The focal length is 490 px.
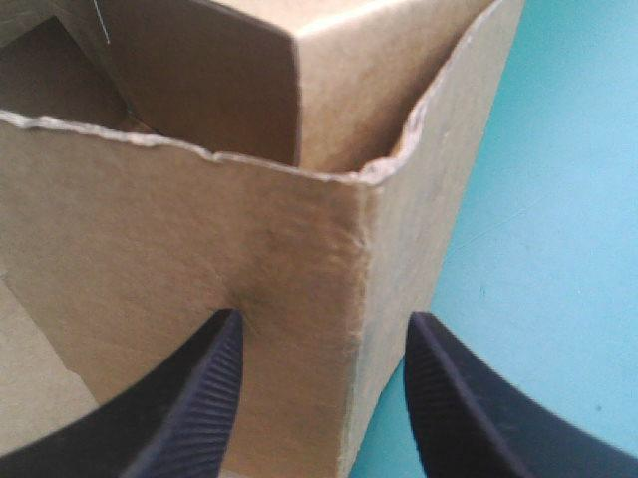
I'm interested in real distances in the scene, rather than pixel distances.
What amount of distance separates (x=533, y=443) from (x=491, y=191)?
0.797 ft

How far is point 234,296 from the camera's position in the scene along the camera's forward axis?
0.388ft

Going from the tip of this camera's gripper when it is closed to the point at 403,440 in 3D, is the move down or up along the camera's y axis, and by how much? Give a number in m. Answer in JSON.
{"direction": "down", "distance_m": 0.073}

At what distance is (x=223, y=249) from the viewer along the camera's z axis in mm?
107

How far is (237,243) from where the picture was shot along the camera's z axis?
0.104 meters

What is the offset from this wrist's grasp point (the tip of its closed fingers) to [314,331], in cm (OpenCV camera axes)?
(-0.2, -0.5, -0.7)

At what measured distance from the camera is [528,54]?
0.358 metres

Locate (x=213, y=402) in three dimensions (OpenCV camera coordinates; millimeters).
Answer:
(-20, 36, 95)

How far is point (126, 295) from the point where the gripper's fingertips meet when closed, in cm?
5.9

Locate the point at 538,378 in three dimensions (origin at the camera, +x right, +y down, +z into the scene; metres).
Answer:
(0.104, 0.077, 0.233)

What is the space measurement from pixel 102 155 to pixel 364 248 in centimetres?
5.6

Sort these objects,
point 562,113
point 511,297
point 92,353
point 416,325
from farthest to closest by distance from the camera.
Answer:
point 562,113
point 511,297
point 92,353
point 416,325

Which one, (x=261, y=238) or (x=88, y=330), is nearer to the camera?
(x=261, y=238)

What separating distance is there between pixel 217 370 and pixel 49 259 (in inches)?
2.99

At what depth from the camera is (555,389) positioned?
23.1cm

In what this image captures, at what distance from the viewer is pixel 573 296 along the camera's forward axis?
0.258 meters

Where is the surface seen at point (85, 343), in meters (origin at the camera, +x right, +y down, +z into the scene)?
(-0.084, 0.046, 0.179)

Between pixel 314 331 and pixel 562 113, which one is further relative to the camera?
pixel 562 113

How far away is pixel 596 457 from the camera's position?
0.212 ft

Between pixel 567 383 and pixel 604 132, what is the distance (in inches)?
6.52

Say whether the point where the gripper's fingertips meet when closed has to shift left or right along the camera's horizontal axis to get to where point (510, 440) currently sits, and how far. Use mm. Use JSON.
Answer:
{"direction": "right", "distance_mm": 25}

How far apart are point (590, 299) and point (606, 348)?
0.084 feet

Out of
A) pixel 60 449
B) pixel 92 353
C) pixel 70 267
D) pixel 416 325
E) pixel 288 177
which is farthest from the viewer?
pixel 92 353

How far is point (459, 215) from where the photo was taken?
0.287 m

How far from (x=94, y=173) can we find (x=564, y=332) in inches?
9.12

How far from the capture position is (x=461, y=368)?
91mm
